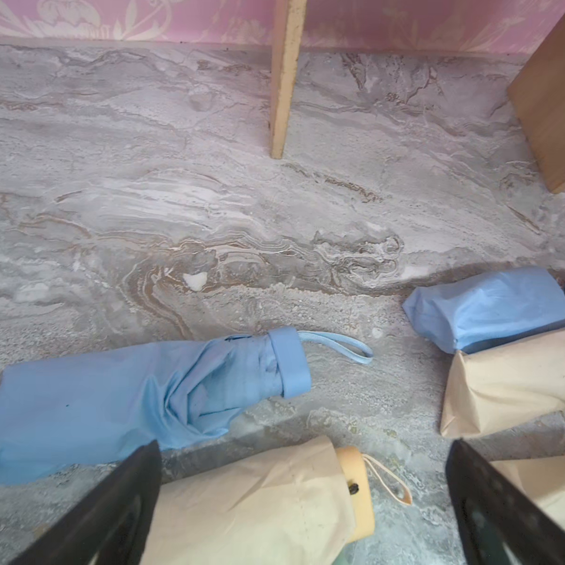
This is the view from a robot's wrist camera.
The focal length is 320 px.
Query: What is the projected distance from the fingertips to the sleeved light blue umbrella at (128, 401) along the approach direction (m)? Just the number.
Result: 0.084
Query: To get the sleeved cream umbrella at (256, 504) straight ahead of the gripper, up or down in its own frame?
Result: down
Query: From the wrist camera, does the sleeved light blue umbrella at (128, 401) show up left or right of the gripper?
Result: left
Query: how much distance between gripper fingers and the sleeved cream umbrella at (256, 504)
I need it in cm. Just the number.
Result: 13.2
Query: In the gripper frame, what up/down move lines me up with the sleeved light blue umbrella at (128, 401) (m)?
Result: 0.068 down
